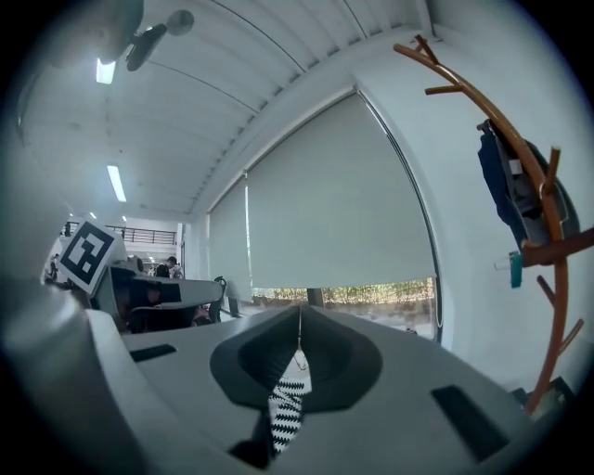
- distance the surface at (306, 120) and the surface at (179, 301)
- 1.71 meters
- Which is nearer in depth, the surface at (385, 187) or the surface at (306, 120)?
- the surface at (385, 187)
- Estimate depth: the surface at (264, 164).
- 1.61 meters
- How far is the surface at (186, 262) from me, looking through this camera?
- 3.33 meters
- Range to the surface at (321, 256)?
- 1.04 meters
